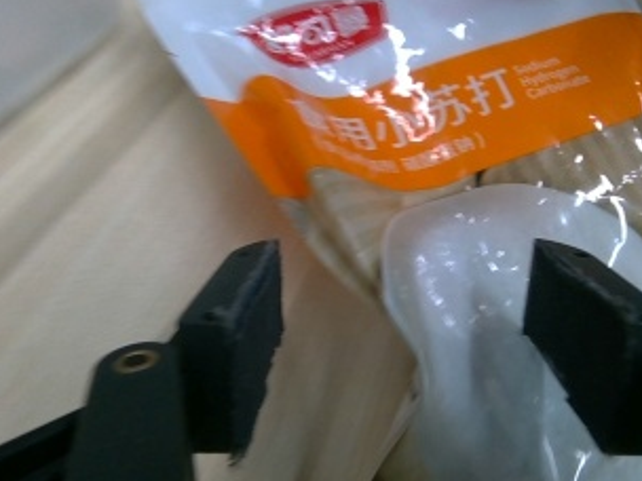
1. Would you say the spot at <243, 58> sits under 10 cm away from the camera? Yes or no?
no
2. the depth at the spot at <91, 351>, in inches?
Close to 4.4 in.
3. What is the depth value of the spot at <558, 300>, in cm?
8.3 cm from the camera.
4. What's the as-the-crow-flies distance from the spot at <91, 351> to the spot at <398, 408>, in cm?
The distance is about 7.4 cm.
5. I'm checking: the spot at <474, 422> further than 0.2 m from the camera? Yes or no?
no
